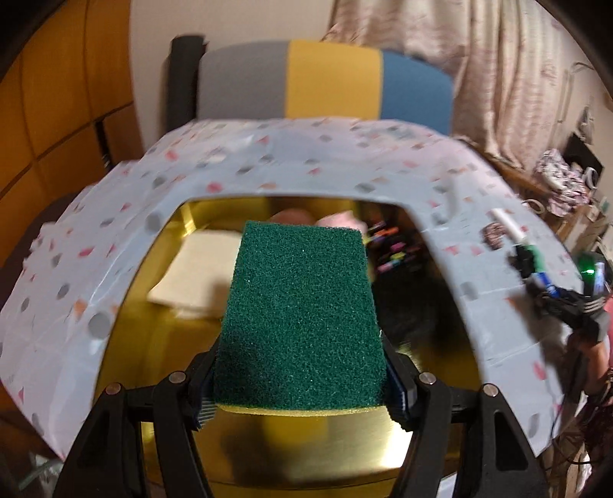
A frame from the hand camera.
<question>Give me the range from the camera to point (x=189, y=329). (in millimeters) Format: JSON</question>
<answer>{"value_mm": 197}</answer>
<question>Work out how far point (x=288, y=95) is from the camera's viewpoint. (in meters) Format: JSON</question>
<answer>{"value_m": 0.74}</answer>
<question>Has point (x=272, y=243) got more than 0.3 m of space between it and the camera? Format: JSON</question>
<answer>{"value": false}</answer>
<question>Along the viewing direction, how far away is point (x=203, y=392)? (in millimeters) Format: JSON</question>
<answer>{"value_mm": 68}</answer>
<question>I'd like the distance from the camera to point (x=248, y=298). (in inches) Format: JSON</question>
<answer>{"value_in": 4}</answer>
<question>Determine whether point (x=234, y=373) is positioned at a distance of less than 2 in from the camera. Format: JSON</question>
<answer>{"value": false}</answer>
